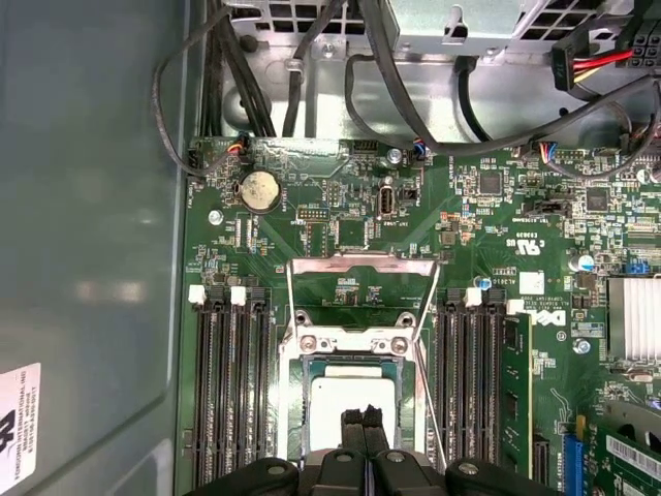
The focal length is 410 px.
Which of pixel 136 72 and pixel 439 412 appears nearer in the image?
pixel 136 72

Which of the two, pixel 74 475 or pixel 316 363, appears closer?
pixel 74 475

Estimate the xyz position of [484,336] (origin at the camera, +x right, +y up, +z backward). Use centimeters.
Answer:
(8.0, -4.2, -21.0)

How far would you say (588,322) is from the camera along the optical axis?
215 mm

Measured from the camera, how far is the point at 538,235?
0.714ft

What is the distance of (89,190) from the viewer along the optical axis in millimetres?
136

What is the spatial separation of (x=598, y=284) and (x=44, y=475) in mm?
251

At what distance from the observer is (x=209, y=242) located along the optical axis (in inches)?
8.52

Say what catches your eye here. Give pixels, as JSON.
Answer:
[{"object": "cpu cover", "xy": [346, 264]}]

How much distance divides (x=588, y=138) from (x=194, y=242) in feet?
0.755

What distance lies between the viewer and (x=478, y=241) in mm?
217

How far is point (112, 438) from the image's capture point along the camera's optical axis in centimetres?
15.2

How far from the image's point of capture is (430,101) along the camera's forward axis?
0.236m

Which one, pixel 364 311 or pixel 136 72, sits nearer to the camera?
pixel 136 72

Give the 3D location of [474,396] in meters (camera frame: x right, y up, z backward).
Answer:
(0.075, -0.073, -0.209)

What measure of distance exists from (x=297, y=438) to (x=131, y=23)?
0.665 ft

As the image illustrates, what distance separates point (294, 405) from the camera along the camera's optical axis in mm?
210

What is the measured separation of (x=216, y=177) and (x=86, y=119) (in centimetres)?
8.8
